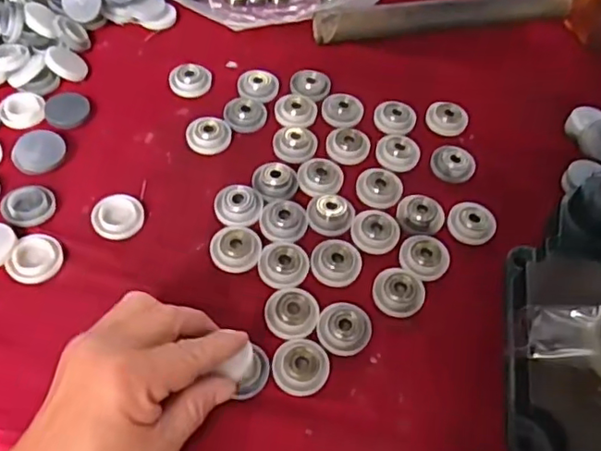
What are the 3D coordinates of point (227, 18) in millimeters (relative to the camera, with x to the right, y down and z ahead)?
(-69, -198, 553)

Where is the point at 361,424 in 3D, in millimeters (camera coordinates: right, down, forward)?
(35, 117, 338)

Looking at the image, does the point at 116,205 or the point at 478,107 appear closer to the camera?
the point at 116,205

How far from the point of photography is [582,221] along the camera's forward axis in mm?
389

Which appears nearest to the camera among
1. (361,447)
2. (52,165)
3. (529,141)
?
(361,447)

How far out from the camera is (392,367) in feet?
1.172

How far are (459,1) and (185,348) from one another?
0.414 metres

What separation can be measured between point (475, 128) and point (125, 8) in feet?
1.056

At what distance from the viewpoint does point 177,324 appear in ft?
1.028

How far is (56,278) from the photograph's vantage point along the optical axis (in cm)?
37.3

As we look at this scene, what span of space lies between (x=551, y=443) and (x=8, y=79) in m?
0.466

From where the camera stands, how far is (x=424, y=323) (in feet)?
1.233

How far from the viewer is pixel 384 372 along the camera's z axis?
0.355 m

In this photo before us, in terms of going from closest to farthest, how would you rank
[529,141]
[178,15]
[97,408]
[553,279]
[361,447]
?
[97,408] < [361,447] < [553,279] < [529,141] < [178,15]

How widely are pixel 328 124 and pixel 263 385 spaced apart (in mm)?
224

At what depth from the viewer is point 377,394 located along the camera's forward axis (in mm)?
347

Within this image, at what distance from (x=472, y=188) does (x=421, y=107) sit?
0.086 meters

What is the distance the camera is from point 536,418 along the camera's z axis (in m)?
0.333

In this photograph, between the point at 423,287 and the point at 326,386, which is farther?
the point at 423,287

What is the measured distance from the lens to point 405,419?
0.340 m

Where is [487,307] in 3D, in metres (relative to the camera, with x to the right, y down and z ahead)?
(0.125, 0.055, 0.385)

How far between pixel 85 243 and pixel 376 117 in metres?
0.247
